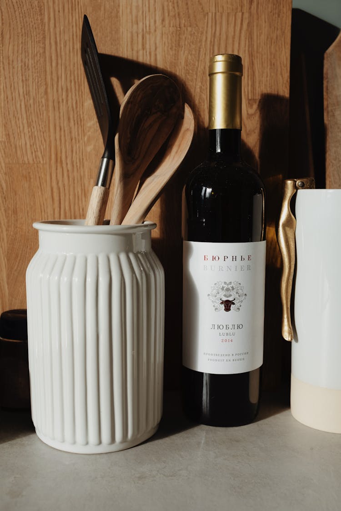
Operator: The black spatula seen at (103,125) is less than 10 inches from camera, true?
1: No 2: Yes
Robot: 1
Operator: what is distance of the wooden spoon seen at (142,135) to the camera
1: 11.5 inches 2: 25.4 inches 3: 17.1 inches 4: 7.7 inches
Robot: 2
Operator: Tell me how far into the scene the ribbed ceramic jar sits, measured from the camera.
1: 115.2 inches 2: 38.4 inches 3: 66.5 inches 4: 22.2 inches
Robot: 4
